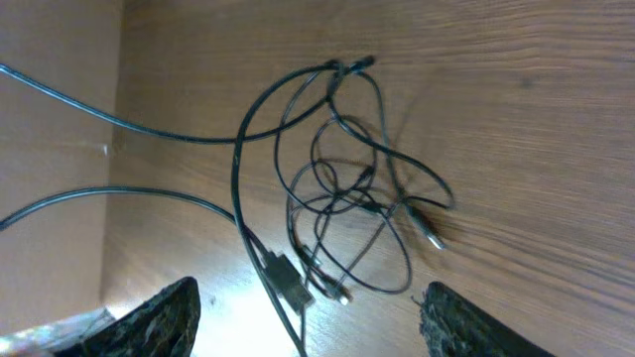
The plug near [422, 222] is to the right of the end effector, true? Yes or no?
yes

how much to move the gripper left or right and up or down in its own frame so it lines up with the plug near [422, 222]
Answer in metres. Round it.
0.10 metres to the right, then 0.09 metres down

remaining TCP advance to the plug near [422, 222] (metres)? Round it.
0.19 metres

